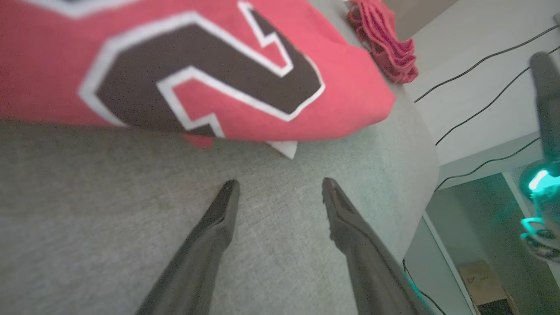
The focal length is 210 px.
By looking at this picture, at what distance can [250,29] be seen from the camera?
0.232 feet

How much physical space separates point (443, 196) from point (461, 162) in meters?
0.146

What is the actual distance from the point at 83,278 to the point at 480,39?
1.065 m

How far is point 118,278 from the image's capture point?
0.232 feet

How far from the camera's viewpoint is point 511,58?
2.099 ft

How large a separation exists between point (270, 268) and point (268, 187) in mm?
43

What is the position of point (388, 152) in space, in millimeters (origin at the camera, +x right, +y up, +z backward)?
(128, 17, -252)

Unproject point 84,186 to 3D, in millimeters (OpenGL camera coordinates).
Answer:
(-68, -7, -71)

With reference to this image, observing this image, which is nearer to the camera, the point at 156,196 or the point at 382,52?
the point at 156,196

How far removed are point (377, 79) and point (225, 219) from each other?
0.180 meters

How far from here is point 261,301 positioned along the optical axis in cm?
10.2

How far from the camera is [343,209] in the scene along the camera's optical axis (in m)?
0.084

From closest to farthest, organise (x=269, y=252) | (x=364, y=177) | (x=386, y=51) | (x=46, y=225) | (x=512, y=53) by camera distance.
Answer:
(x=46, y=225), (x=269, y=252), (x=364, y=177), (x=386, y=51), (x=512, y=53)

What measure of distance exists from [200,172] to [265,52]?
59 millimetres

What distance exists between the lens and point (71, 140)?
0.073 meters

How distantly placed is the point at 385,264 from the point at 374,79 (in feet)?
0.546

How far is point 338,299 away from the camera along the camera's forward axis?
0.138 metres

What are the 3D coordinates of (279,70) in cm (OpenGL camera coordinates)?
(0.0, 3.7, -8.1)

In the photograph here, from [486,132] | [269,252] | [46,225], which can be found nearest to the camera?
[46,225]

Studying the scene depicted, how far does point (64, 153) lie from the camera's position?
0.231 feet

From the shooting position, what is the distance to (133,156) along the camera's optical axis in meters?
0.084

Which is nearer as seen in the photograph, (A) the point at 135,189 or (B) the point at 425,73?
(A) the point at 135,189

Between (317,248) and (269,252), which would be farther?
(317,248)
